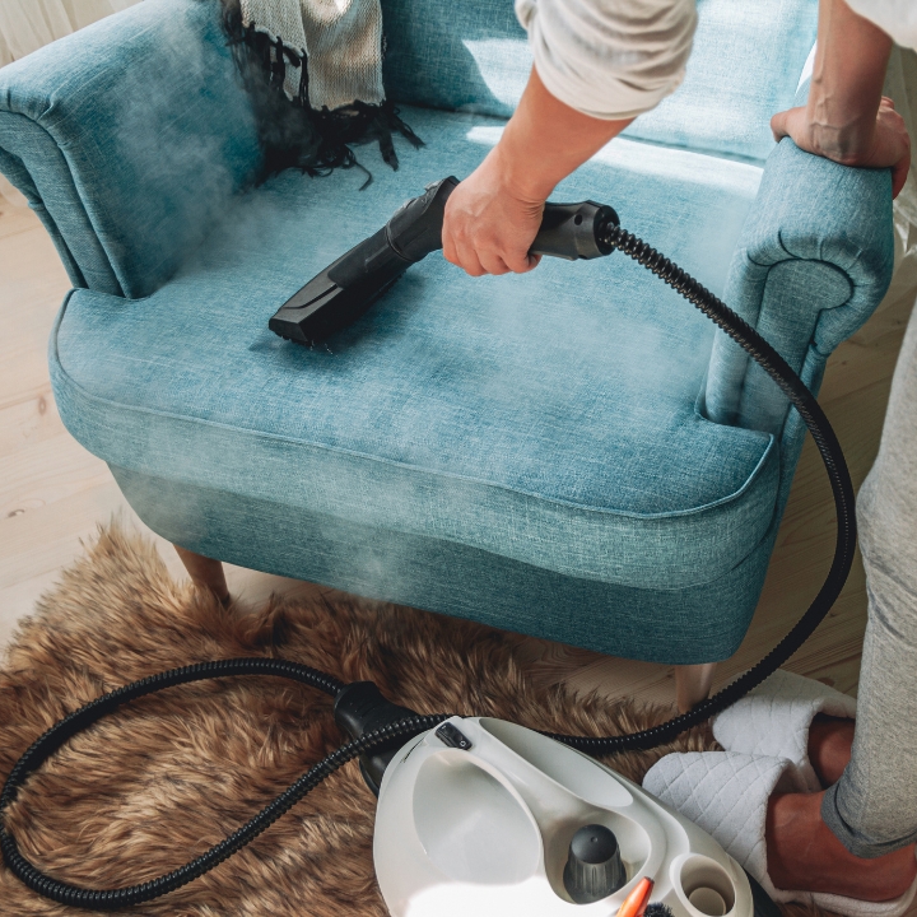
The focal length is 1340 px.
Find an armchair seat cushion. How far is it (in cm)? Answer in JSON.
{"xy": [446, 377], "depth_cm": 116.9}
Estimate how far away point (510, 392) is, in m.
1.152
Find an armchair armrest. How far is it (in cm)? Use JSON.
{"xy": [801, 280], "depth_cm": 108.6}
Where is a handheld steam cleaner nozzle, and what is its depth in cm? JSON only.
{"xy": [410, 248], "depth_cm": 118.9}
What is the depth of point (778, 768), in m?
1.193
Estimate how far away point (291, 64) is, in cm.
142.5
